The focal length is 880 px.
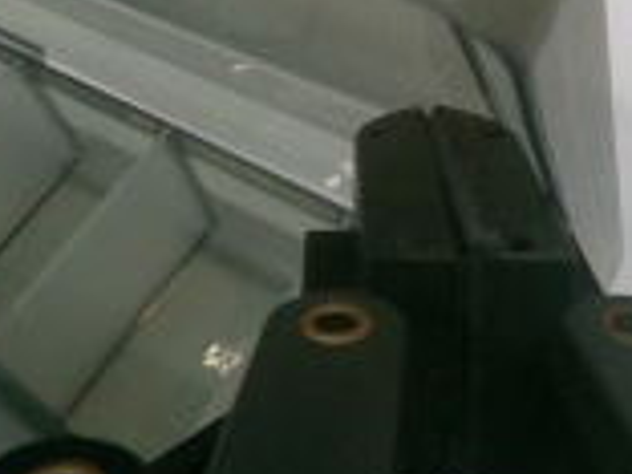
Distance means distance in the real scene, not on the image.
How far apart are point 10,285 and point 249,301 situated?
65 mm

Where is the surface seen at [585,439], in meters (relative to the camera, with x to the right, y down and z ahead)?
(0.020, 0.015, 0.067)

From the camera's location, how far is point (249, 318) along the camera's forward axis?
21.9 cm

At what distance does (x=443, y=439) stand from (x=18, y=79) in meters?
0.17

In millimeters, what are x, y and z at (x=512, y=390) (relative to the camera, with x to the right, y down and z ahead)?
(18, 14, 81)

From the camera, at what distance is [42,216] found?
24.4cm

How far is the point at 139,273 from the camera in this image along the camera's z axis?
21.1 cm

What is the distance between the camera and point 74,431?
0.21 m

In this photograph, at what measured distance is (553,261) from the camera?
0.08 meters

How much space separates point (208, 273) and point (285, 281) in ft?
0.07

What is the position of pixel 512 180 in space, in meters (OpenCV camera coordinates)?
(0.021, -0.006, 0.092)

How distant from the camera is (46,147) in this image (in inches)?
9.33

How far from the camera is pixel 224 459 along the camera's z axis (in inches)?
2.31

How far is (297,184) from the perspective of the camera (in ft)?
0.63

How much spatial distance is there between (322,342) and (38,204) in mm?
191

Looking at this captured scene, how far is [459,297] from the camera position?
80 millimetres
